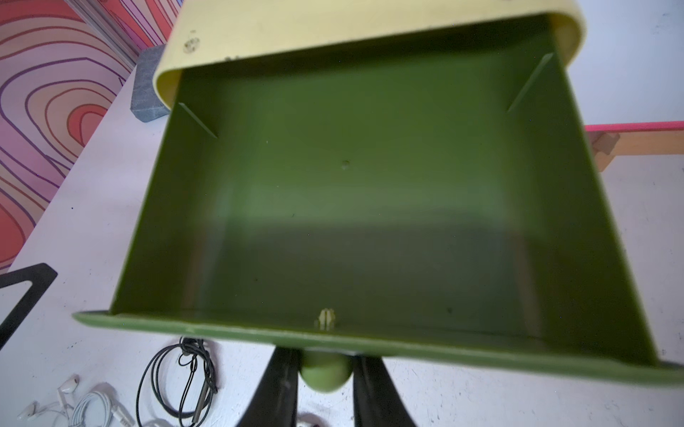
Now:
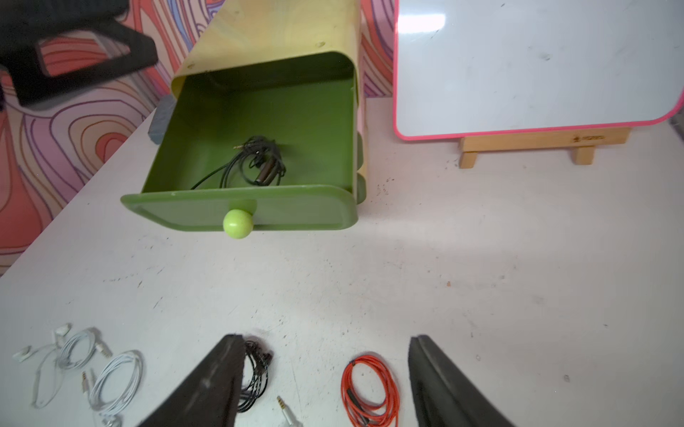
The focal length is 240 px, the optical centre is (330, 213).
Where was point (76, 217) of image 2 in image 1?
[60, 226]
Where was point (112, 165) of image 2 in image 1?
[94, 151]
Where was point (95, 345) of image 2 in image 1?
[112, 412]
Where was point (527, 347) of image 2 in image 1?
out of view
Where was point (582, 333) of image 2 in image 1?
out of view
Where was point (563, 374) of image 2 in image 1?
out of view
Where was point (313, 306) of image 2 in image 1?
hidden
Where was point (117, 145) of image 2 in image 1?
[96, 121]
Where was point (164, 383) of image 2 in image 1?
out of view
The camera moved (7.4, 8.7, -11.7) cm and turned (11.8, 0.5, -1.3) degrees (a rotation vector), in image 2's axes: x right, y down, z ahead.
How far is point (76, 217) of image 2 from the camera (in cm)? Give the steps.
Match in image 1: (60, 226)
Lens distortion: small
With the camera's turn undone = (60, 226) rotated by (-11.8, -0.5, 1.3) degrees = (46, 271)
Disparity in y = 271 - 217 = 54 px
Pixels from centre = 271 - 213 = 58 px
Depth = (focal length × move down - pixels from centre × move ahead) / disparity = (240 × 8.7 - 58 × (-11.7)) / 54 = (2088 - (-678.6)) / 54 = 2766.6 / 54 = 51.2 cm
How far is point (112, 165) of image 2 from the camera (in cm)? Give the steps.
Match in image 1: (94, 151)
Lens distortion: small
With the camera's turn undone = (94, 151) rotated by (-11.8, -0.5, 1.3) degrees = (99, 196)
Disparity in y = 196 - 165 = 31 px
Pixels from centre = 196 - 213 = -17 px
Depth = (focal length × move down - pixels from centre × move ahead) / disparity = (240 × 8.7 - (-17) × (-11.7)) / 31 = (2088 - 198.9) / 31 = 1889.1 / 31 = 60.9 cm
